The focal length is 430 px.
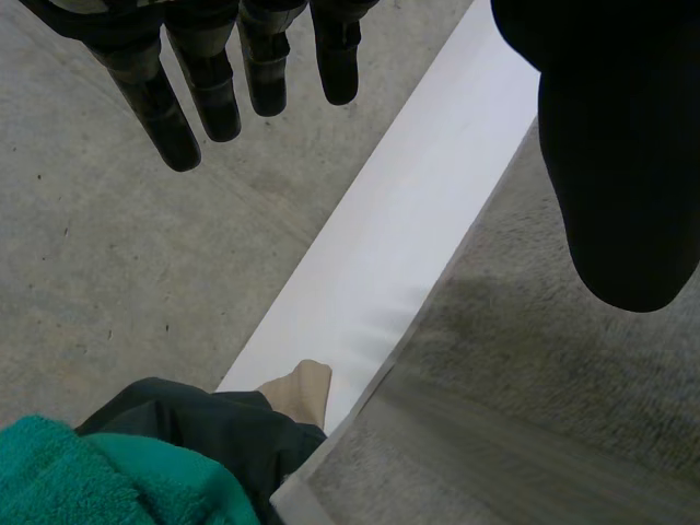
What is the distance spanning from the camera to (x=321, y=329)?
411 mm

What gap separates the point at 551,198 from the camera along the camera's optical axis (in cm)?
25.4

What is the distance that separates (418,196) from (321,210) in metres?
0.254

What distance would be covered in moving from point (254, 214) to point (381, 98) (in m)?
0.285

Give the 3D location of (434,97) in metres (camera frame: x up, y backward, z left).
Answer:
(0.231, -0.586, -0.114)

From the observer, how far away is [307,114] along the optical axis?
638 mm

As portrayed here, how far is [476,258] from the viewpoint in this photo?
0.277 meters

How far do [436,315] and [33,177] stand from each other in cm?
49.3

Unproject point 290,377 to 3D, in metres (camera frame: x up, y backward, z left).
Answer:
(-0.095, -0.366, 0.052)

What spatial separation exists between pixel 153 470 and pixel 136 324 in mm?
366

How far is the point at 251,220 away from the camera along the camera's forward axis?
1.974ft

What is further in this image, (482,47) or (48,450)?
(482,47)

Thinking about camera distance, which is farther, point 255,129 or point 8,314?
point 255,129

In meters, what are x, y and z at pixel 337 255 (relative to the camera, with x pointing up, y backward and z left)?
(0.013, -0.507, 0.016)

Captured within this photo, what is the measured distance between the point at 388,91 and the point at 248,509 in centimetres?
64.2

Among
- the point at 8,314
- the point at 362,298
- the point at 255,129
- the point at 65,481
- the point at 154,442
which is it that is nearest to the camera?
the point at 65,481

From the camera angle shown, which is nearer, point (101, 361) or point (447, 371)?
point (447, 371)

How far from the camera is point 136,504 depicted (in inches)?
7.48

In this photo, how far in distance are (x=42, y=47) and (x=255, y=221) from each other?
315 millimetres

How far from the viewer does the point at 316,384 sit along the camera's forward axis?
324mm

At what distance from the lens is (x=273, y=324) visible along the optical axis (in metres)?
0.545

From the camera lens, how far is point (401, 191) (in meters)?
0.463

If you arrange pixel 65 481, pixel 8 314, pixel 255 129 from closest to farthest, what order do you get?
pixel 65 481
pixel 8 314
pixel 255 129
